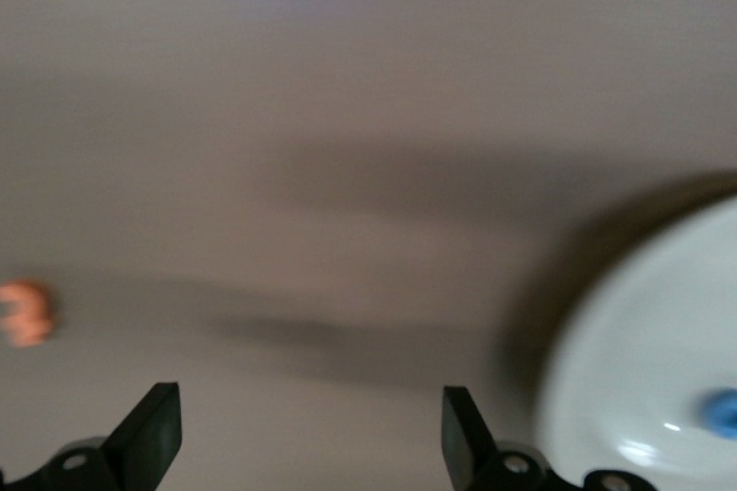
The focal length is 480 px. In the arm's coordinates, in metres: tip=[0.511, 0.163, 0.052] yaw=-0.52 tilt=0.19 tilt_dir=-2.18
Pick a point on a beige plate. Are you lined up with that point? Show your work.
Beige plate: pixel (639, 384)
Spot straight below the gripper: (323, 317)
Error right in the image ≈ 0.149 m
Error up in the image ≈ -0.035 m
Image right, in the arm's axes = (cos(yaw), sin(yaw)) = (cos(-0.52), sin(-0.52)) = (0.868, -0.497)
Image up, in the arm's axes = (-sin(yaw), cos(yaw)) = (0.497, 0.868)
Move = error right * image right + error up * image up = 0.149 * (0.868, -0.497) + (-0.035) * (0.497, 0.868) = (0.112, -0.104) m
New position = tip + move = (0.511, 0.163) + (0.112, -0.104) = (0.623, 0.059) m
Distance to move = sqrt(0.112^2 + (-0.104)^2) = 0.153 m
Lined up (within 0.02 m)? 0.153 >= 0.02, so no
